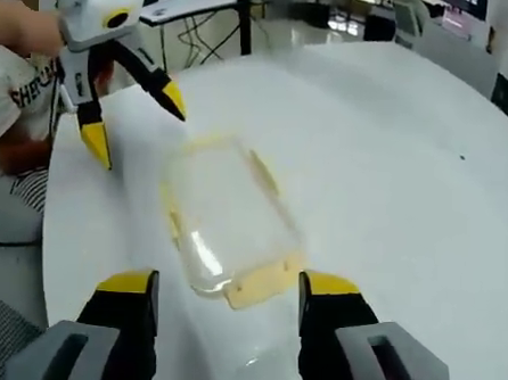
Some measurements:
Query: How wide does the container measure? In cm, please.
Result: 11.3
